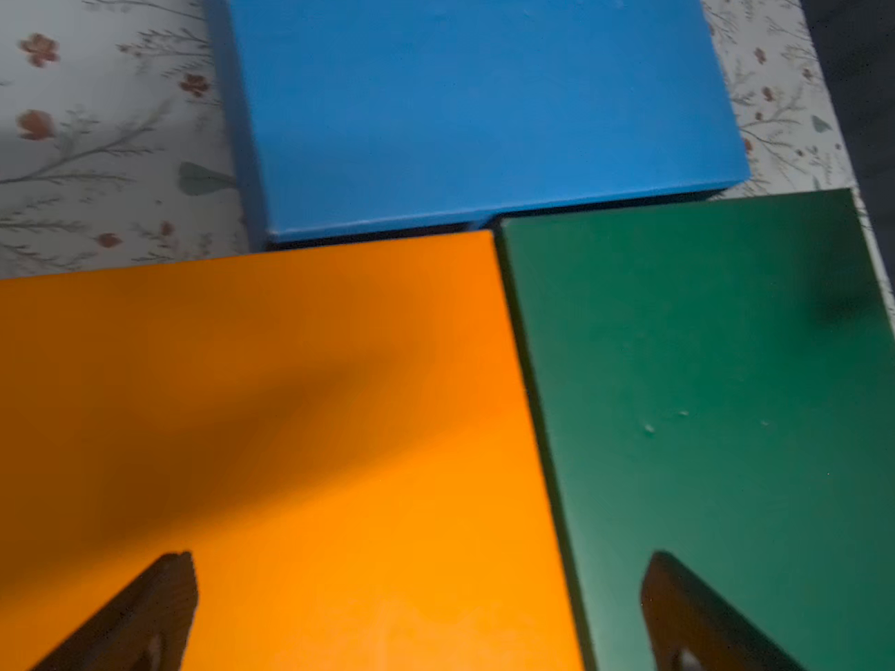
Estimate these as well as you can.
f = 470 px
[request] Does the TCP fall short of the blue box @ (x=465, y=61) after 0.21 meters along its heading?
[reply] No
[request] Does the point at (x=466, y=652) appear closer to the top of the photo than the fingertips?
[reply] No
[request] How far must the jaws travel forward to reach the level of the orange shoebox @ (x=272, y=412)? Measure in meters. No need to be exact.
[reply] 0.05 meters
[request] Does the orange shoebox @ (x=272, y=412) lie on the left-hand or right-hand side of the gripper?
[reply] Left
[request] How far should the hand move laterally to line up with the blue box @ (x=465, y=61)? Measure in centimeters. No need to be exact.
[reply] 2 centimeters right
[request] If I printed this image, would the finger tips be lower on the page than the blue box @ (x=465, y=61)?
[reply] Yes
